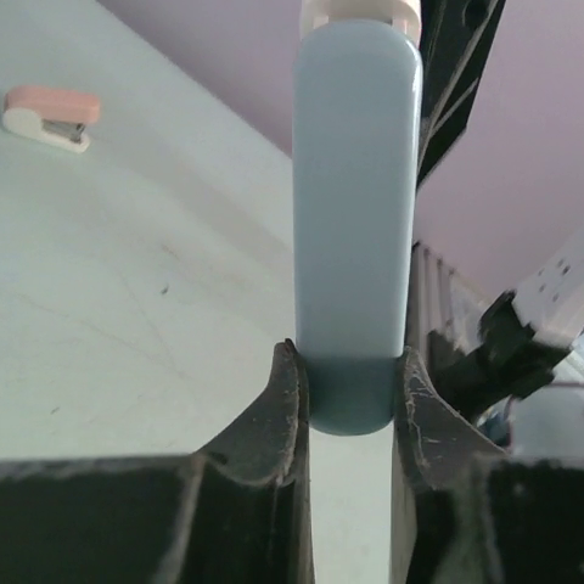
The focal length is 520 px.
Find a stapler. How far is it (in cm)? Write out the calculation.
Position in the image: (50, 114)
Opposite edges: (41, 142), (57, 89)
Apparent size = sqrt((57 - 41)^2 + (142 - 89)^2) = 55 px
Physical size ≈ 4.4 cm
Distance = focal length * physical size / apparent size = 520 * 4.4 / 55 = 41.6 cm
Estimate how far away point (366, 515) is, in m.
0.415
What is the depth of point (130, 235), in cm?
43.0
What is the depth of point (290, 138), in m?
0.761
